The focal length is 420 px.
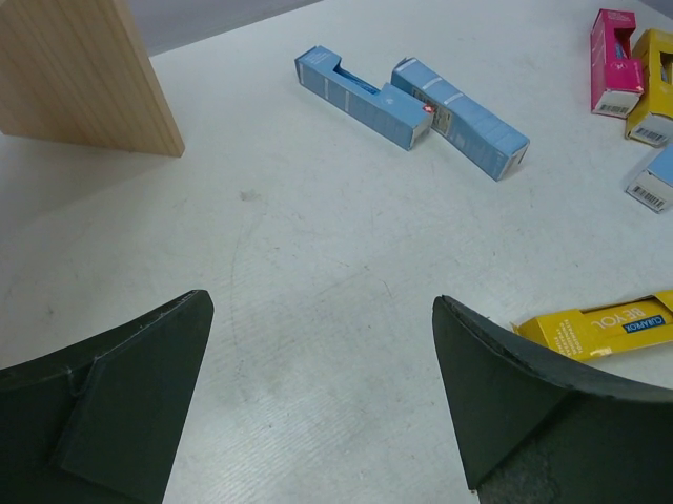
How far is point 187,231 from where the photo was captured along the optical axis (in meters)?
0.38

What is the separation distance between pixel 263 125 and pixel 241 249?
156 mm

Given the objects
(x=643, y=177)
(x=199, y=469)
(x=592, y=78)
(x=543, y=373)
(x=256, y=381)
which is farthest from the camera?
(x=592, y=78)

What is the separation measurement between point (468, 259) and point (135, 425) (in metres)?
0.32

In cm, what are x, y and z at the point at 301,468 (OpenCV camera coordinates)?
(-2.3, 14.6, 28.3)

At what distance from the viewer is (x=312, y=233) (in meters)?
0.38

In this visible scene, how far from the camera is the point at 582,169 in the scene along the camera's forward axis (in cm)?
41.8

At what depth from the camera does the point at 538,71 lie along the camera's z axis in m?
0.49

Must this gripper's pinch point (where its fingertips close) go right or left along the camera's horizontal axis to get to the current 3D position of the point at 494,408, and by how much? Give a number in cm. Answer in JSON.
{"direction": "right", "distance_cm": 4.1}

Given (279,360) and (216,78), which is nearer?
(279,360)

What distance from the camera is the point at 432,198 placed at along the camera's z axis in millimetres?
398

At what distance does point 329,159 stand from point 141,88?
181 mm

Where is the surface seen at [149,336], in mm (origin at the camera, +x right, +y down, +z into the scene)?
(-46, 20, 103)

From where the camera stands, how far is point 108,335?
10.0 cm

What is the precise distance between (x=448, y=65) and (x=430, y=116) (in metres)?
0.13

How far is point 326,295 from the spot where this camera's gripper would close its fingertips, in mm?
199

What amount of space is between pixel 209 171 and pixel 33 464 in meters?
0.38

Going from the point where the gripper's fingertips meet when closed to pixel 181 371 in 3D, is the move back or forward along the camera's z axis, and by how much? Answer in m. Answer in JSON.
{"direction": "back", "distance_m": 0.025}

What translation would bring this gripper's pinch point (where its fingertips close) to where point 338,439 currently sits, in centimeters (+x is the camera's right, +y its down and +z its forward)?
(0.8, 11.3, 14.3)

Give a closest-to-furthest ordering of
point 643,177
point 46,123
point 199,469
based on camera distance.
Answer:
point 199,469 < point 643,177 < point 46,123

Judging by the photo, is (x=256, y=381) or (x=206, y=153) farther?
(x=206, y=153)

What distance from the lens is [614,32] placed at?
48.6 centimetres

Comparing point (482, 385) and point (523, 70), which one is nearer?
point (482, 385)

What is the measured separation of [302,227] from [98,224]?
0.19m

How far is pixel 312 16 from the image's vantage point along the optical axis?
1.804ft

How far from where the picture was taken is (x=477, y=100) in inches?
18.42

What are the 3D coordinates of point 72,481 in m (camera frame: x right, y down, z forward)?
(-0.048, 0.041, 0.075)
